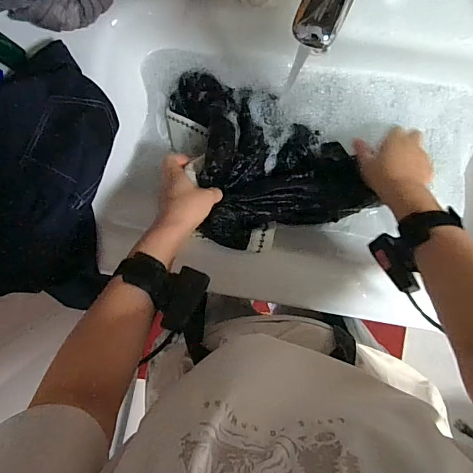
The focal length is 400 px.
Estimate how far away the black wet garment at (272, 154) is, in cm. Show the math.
Endpoints: (180, 76), (377, 205)
Physical span ≈ 32.3 cm
Span in the image = √((377 − 180)² + (205 − 76)²) = 235 px
Depth = focal length × physical span ÷ span in the image = 400 × 32.3 ÷ 235 = 55.0 cm
